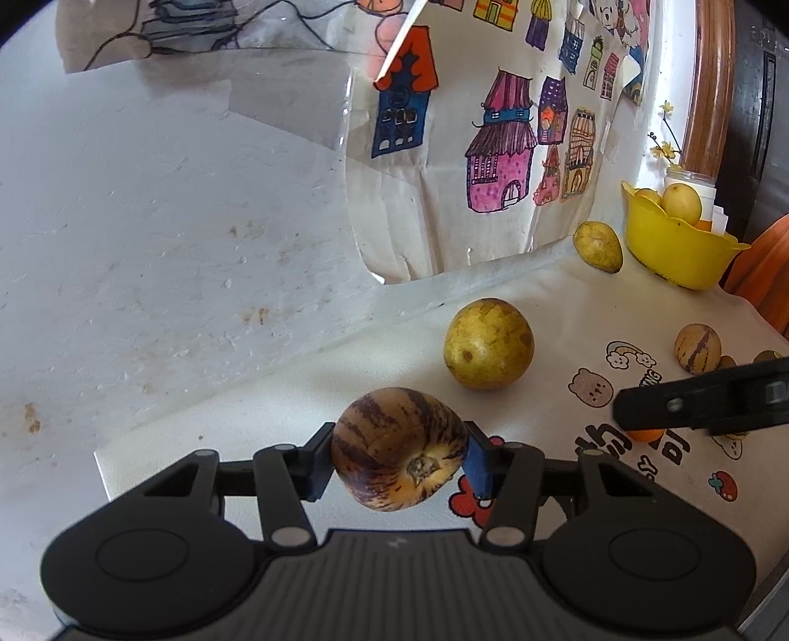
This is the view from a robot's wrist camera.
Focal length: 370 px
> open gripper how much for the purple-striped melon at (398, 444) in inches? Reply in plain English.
The physical width of the purple-striped melon at (398, 444) comes out to 1.8 inches.
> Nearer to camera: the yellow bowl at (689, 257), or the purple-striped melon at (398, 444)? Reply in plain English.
For the yellow bowl at (689, 257) versus the purple-striped melon at (398, 444), closer to the camera is the purple-striped melon.
